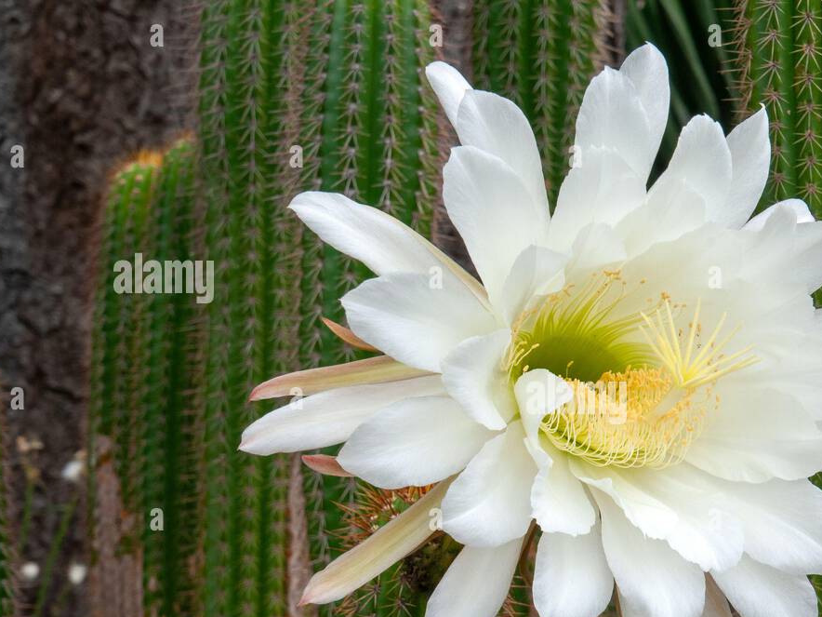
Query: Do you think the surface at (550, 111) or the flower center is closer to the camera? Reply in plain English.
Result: Of the surface at (550, 111) and the flower center, the lower depth value goes to the flower center.
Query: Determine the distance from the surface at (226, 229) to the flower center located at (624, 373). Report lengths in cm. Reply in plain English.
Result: Straight-line distance, the surface at (226, 229) to the flower center located at (624, 373): 19 cm.
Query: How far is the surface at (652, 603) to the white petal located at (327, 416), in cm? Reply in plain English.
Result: The distance from the surface at (652, 603) to the white petal located at (327, 416) is 8 cm.
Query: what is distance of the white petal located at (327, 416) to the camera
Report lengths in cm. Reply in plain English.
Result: The camera's distance to the white petal located at (327, 416) comes out to 33 cm.
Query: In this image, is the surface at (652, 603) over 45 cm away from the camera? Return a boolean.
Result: False
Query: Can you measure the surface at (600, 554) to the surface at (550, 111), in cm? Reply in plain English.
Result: The surface at (550, 111) lies at a distance from the surface at (600, 554) of about 20 cm.
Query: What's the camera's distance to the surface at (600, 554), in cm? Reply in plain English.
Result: Looking through the camera, the surface at (600, 554) is about 33 cm away.
